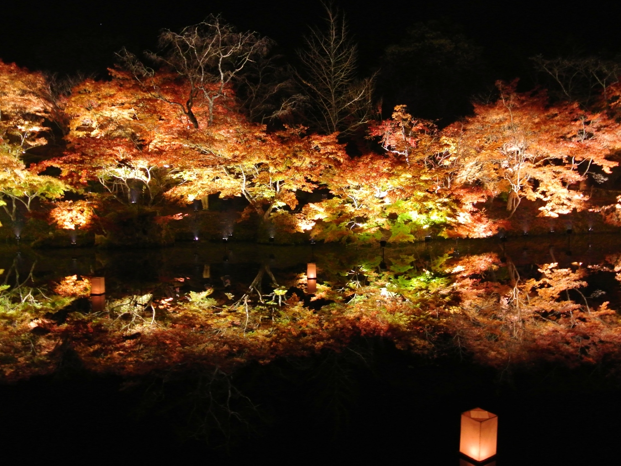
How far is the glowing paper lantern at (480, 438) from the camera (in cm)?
324.2
